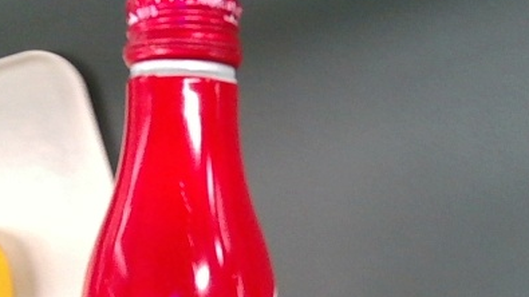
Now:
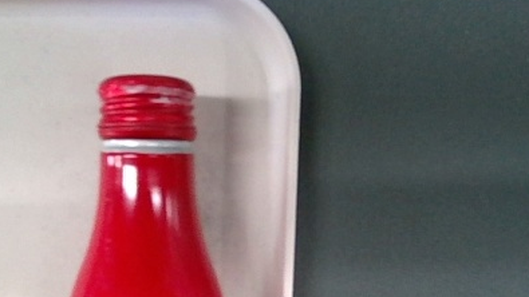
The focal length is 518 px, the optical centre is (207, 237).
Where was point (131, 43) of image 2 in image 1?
[15, 85]
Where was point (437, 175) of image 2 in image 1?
hidden
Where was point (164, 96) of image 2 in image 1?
moved
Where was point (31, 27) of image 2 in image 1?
out of view
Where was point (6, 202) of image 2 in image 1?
out of view
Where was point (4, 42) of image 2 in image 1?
out of view
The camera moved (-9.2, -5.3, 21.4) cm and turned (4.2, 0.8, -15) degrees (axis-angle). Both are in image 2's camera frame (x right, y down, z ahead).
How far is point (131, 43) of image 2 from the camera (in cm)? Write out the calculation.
Match in image 1: (15, 85)
Lens distortion: small
Corrected for the turn = (15, 85) rotated by (-4.2, -0.8, 15) degrees = (51, 80)
Parallax in x = 51 - 131 = -80 px
Pixels from centre = 51 - 207 = -156 px
Depth = (focal length · move right - pixels from centre · move ahead) / parallax = (518 · (-9.2) - (-156) · 21.4) / (-80) = (-4765.6 - (-3338.4)) / (-80) = -1427.2 / (-80) = 17.8 cm
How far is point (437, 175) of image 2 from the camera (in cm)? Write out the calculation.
Match in image 1: hidden, so can't triangulate
Depth by eye ≈ 18.0 cm
